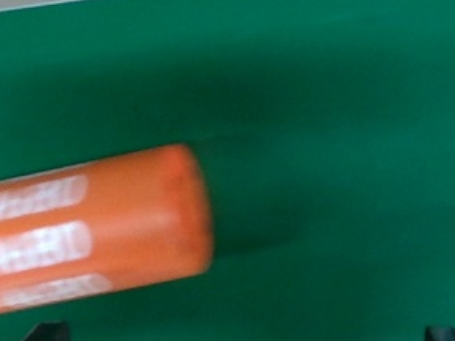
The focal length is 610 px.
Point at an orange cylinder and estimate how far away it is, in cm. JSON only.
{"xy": [120, 221], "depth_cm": 17.3}
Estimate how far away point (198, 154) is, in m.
0.22
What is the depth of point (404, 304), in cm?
22.9
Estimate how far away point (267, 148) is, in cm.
21.5
